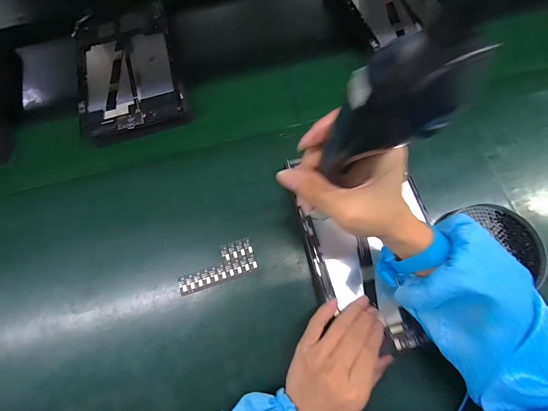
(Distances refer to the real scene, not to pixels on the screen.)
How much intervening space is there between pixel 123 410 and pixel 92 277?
0.157 metres

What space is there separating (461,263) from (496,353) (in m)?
0.085

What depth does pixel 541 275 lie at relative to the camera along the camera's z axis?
31.1 centimetres

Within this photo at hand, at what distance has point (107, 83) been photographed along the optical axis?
398 mm

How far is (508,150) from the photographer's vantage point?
1.207 feet

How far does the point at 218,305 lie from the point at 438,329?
0.235 metres

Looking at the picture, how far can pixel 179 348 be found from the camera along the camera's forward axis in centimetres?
30.5

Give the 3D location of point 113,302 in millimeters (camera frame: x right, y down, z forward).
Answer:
(-199, 120, 325)

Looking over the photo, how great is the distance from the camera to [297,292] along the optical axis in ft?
1.053

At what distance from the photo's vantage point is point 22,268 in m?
0.344

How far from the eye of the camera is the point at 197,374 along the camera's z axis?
29.9 centimetres

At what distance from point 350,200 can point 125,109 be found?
35.8 centimetres

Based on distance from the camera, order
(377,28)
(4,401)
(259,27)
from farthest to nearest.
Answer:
(259,27) > (377,28) > (4,401)

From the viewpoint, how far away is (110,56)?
412mm

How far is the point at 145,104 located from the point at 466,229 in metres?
0.418

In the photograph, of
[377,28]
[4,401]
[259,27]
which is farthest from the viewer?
[259,27]

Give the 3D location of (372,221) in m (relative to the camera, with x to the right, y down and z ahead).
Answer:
(0.072, 0.011, 0.192)

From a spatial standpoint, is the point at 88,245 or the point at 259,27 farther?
the point at 259,27

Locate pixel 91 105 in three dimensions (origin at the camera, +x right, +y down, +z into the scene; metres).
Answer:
(-0.269, -0.148, 0.386)

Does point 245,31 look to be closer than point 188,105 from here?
No

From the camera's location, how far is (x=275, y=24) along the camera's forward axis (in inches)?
18.68

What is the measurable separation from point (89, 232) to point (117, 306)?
110mm

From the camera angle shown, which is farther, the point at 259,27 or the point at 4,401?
the point at 259,27
